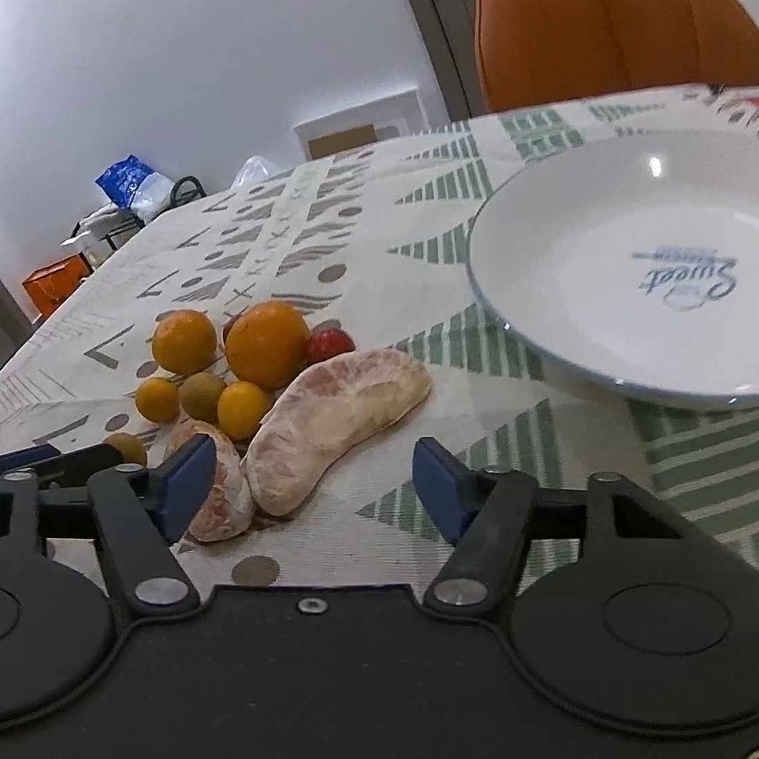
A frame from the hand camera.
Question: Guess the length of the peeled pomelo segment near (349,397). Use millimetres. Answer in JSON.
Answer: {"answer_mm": 86}

